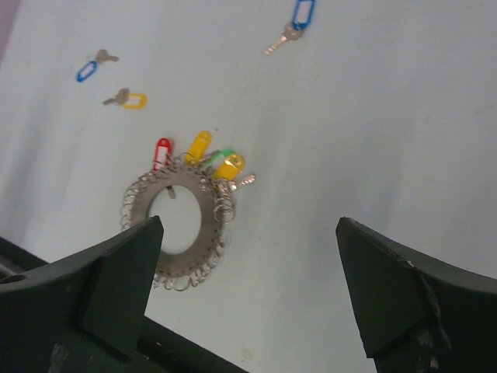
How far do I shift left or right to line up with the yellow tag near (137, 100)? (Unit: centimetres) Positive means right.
-16.8
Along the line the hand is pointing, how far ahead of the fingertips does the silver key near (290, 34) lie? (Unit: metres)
0.285
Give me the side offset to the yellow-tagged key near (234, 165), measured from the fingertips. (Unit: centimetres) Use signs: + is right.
-2.0
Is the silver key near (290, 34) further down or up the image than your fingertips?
up
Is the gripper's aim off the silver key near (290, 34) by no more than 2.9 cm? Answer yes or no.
no
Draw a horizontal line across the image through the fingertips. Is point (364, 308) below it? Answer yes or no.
yes
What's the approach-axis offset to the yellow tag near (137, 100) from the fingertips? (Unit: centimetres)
29.9
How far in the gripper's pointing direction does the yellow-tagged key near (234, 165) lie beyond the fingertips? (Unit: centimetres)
16.4
